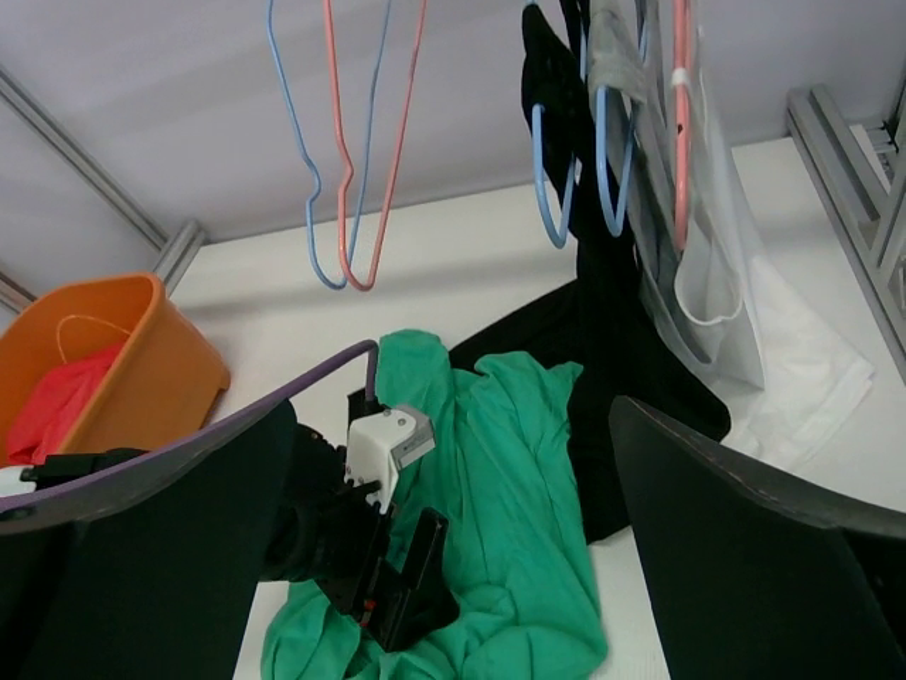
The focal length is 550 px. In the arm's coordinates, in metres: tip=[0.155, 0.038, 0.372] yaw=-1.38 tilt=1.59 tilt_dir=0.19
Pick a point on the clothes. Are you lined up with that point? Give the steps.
Clothes: pixel (450, 496)
Going straight down, the gripper lands at: (616, 663)
Gap right in the image ≈ -0.124 m
Gap up in the image ≈ 0.144 m
Image right, in the arm's axes = (cos(yaw), sin(yaw)) = (cos(-1.38), sin(-1.38)) = (0.190, -0.982)
Image up, in the arm's axes = (-sin(yaw), cos(yaw)) = (0.982, 0.190)
Move = gap right × image right + gap up × image up = -0.124 × (0.190, -0.982) + 0.144 × (0.982, 0.190) = (0.118, 0.149) m
Goal = tip + move = (0.155, 0.038) + (0.118, 0.149) = (0.273, 0.187) m
Length of the move = √(0.118² + 0.149²) = 0.190 m
Lined up (within 0.02 m)? 0.190 ≥ 0.02, so no
